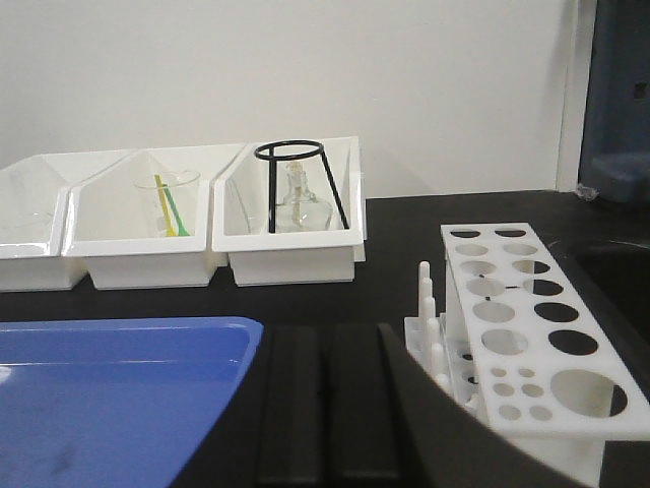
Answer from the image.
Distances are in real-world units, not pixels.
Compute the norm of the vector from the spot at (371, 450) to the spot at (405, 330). 14.7 in
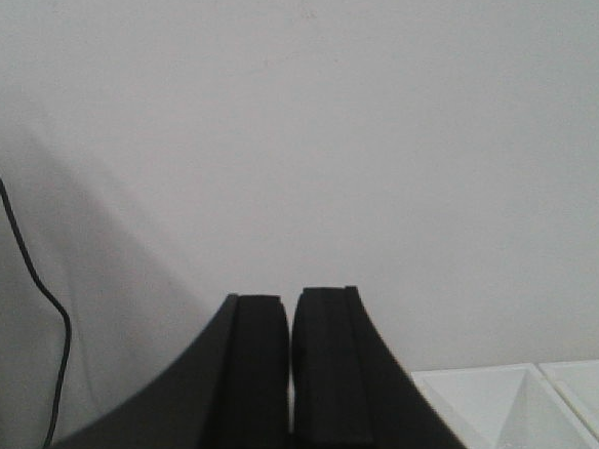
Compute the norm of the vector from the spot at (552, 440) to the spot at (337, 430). 24.3 in
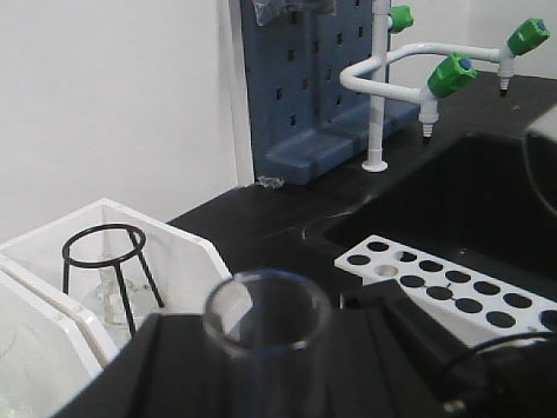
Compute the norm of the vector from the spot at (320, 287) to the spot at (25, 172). 15.0 in
